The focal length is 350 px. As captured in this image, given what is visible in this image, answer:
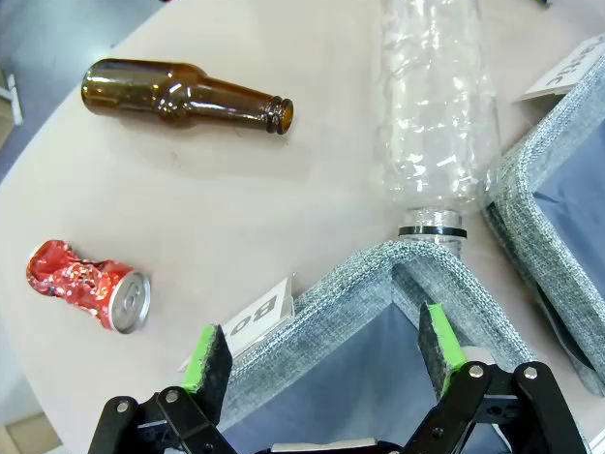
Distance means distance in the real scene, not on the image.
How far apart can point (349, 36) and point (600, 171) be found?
0.794ft

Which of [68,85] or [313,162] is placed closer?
[313,162]

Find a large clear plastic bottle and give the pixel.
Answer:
[436,120]

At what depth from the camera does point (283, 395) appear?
240 mm

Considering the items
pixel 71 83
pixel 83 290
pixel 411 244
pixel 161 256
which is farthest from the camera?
pixel 71 83

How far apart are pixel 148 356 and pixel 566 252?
1.010ft

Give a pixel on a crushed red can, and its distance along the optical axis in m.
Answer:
[87,287], 0.233 m

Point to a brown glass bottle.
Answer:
(184, 95)

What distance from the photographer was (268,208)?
0.26m

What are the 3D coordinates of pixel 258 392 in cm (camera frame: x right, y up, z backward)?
(-3.3, -12.3, -24.0)

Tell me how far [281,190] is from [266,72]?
104mm

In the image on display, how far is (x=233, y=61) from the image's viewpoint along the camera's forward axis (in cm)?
28.1

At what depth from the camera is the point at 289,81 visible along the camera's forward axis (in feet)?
0.88

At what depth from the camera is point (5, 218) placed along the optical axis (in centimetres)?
31.6

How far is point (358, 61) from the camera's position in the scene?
0.26 metres

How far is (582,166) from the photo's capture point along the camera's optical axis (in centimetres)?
21.5

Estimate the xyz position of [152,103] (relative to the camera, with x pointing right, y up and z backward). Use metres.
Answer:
(-0.113, 0.094, -0.237)

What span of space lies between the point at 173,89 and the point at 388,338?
0.777ft

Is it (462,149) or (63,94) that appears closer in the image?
(462,149)

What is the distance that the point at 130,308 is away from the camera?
0.807ft
